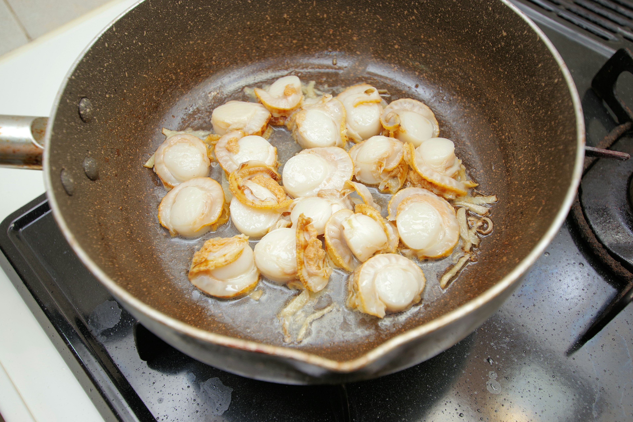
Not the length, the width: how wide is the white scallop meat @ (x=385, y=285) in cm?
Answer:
4.0
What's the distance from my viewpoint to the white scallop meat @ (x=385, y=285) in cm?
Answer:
22.2
